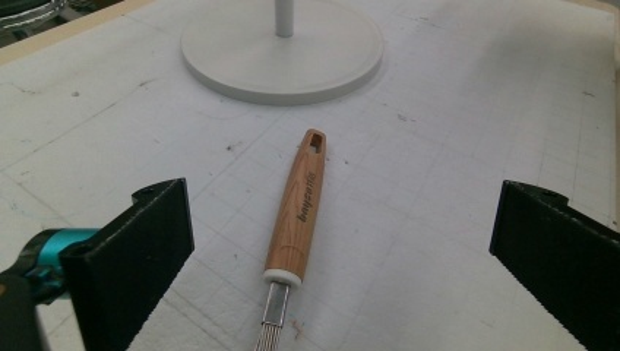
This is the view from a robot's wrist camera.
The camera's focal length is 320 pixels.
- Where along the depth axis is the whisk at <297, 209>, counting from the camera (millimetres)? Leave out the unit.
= 184
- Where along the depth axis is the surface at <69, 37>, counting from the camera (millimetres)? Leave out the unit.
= 330
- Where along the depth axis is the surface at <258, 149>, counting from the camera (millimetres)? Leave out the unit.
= 242
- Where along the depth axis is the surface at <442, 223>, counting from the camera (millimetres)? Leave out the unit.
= 208
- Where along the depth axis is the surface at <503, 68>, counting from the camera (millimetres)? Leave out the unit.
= 332
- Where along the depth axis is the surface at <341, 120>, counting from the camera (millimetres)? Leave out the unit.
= 267
